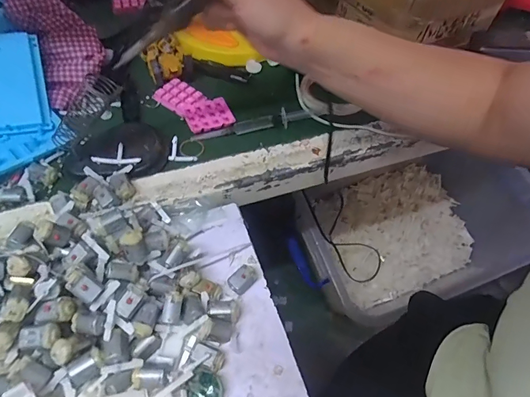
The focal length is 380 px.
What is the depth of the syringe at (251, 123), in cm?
48.9
